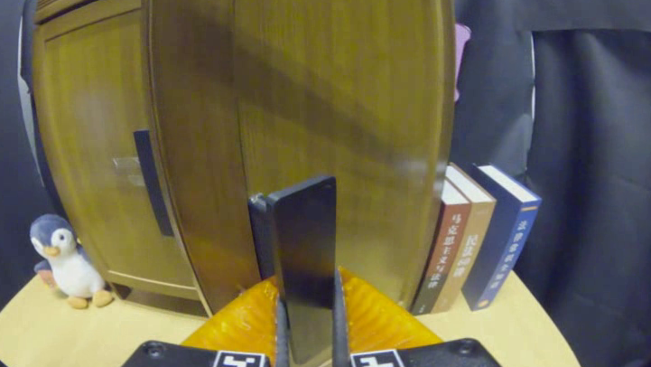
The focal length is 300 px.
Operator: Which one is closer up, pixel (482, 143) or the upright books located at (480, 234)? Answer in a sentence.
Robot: Pixel (482, 143) and the upright books located at (480, 234) differ in depth, and the closer of them is the upright books located at (480, 234).
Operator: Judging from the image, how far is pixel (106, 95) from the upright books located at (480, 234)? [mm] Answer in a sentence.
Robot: Pixel (106, 95) and the upright books located at (480, 234) sit about 552 mm from each other.
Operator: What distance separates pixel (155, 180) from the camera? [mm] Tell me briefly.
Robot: The image puts pixel (155, 180) at a depth of 278 mm.
